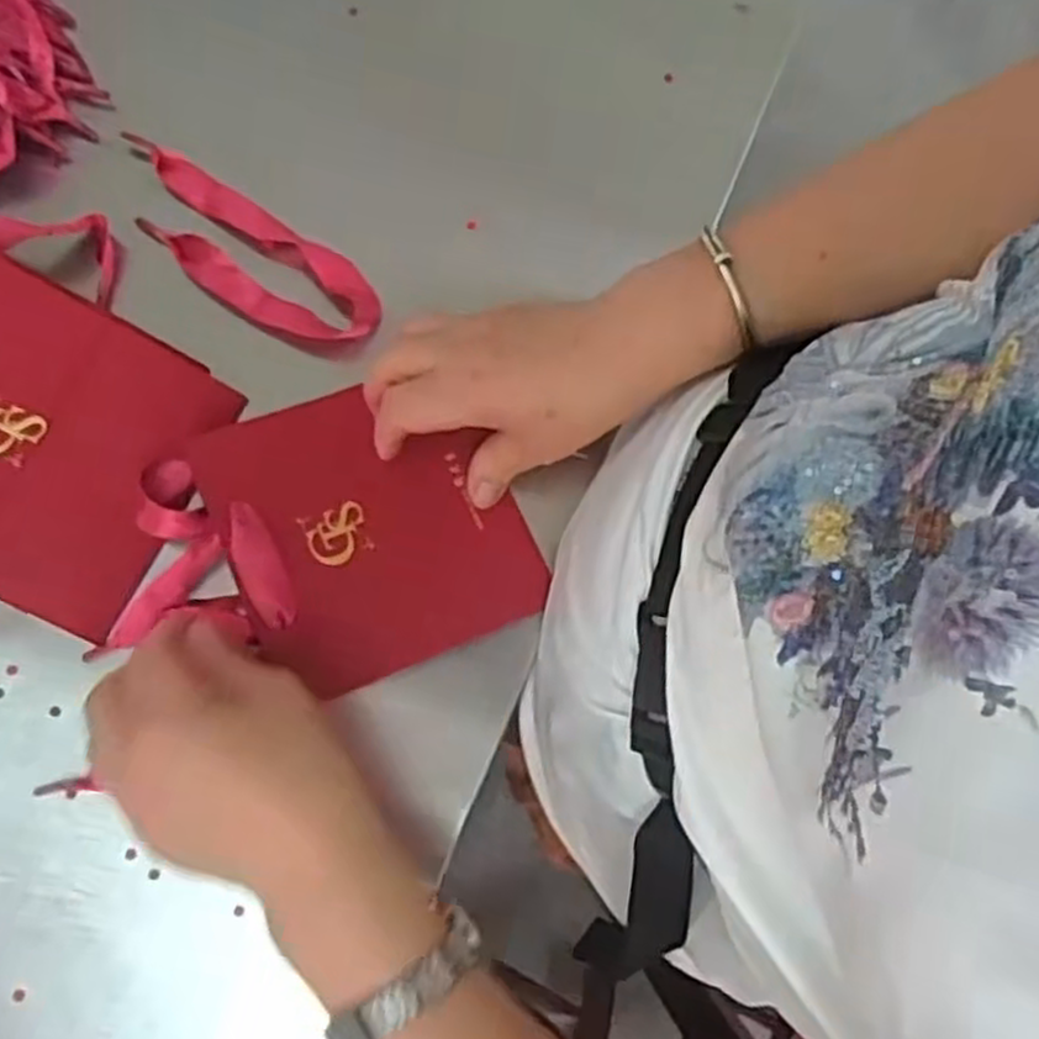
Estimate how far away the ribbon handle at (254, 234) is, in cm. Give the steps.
Edge pixels: (126, 143), (381, 303)
Real size ≈ 15.9 cm
Size in pixels = √((381 − 126)² + (303 − 143)²) = 301 px
Focal length ≈ 900 px
Distance = focal length × real size / size in pixels = 900 × 15.9 / 301 = 47.5 cm
